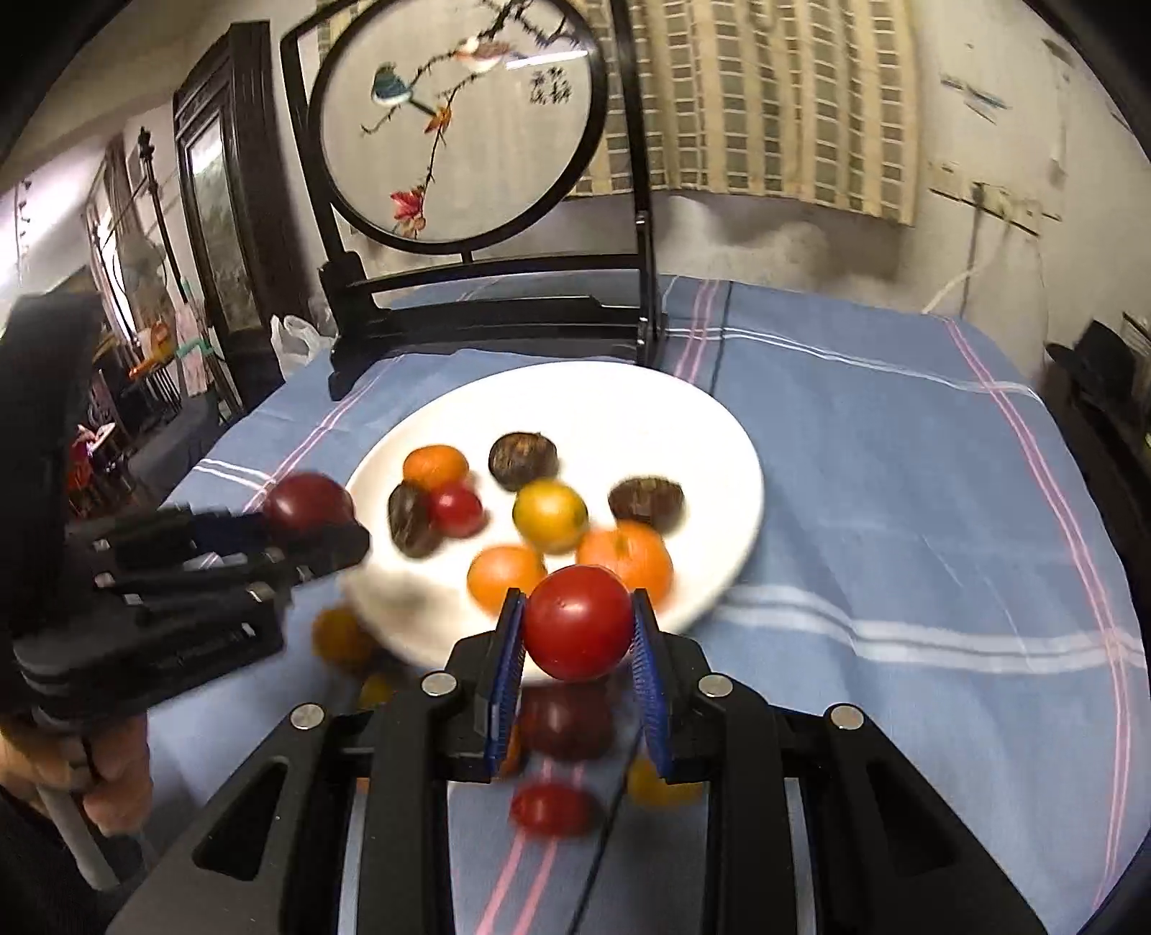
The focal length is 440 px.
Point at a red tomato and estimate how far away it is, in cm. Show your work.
Pixel: (578, 623)
Edges: (578, 565), (578, 682)
Size in the image = 682 - 565 = 117 px
Physical size ≈ 3.0 cm
Distance from the camera = focal length × physical size / size in the image = 440 × 3.0 / 117 = 11.3 cm
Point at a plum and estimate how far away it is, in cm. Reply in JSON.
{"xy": [565, 723], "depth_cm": 15.1}
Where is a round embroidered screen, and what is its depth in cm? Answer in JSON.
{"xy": [460, 121], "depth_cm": 27.3}
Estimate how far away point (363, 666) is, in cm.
20.2
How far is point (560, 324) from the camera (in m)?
0.40
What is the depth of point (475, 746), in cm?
6.4
